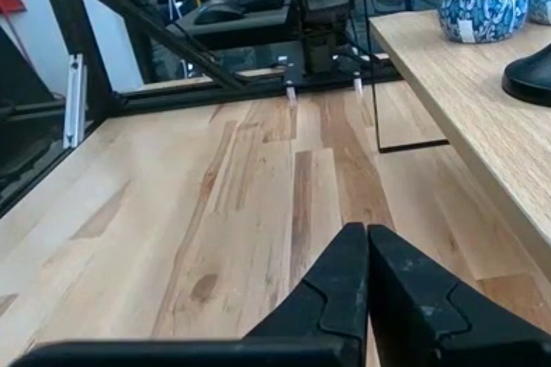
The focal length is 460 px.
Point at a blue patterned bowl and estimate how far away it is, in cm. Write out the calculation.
Location: (481, 4)
Endpoints: (439, 11), (526, 11)
Size in the image = 526 - 439 = 87 px
Actual size ≈ 6.2 cm
Depth = focal length · actual size / size in the image = 460 · 6.2 / 87 = 32.8 cm
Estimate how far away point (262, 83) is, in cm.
74.8
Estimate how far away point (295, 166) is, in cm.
51.0
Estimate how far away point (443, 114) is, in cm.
21.9
